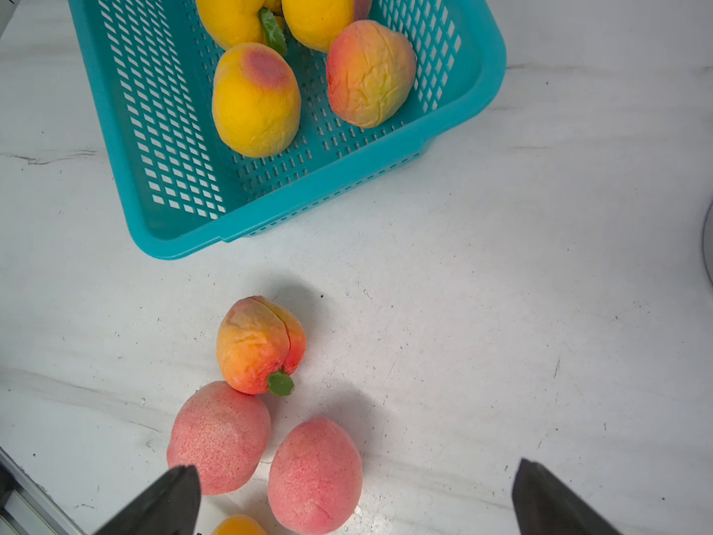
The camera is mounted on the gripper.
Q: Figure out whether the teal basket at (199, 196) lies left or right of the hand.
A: left
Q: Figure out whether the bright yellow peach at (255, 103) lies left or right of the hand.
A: left
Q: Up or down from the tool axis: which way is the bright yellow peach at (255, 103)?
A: up
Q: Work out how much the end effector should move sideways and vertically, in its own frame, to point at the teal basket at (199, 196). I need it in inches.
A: 5.4 in left, 1.2 in up
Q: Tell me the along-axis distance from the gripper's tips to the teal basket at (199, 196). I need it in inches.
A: 9.1 in
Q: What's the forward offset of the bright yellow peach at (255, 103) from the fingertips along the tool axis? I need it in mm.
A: 230 mm
